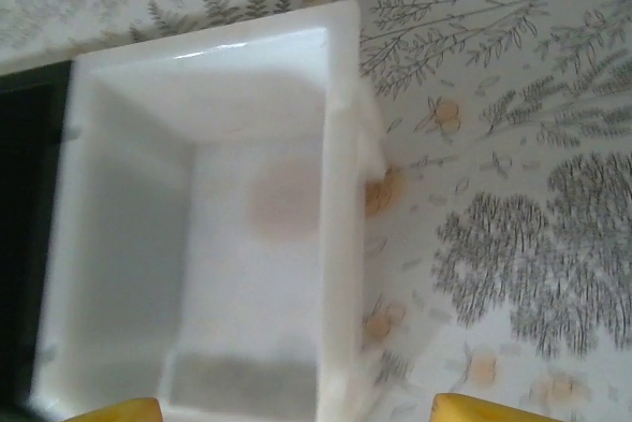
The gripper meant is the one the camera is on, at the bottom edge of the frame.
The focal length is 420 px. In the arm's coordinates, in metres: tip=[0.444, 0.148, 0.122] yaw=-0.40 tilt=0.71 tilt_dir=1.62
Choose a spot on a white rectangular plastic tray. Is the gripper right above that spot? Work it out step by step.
White rectangular plastic tray: at (220, 149)
Going straight down, the gripper lands at: (332, 398)
Offset right in the picture: about -0.081 m
Offset up in the picture: about 0.121 m
Picture right, in the arm's axes = (cos(yaw), sin(yaw)) = (cos(-0.40), sin(-0.40)) = (0.921, -0.389)
Picture up, in the arm's axes = (-sin(yaw), cos(yaw)) = (0.389, 0.921)
Move = offset right * picture right + offset up * picture up = -0.081 * (0.921, -0.389) + 0.121 * (0.389, 0.921) = (-0.028, 0.143) m
New position = tip + move = (0.444, 0.148) + (-0.028, 0.143) = (0.416, 0.291) m
Distance to move = sqrt((-0.028)^2 + 0.143^2) = 0.146 m
Lined up (within 0.02 m)? 0.146 >= 0.02, so no
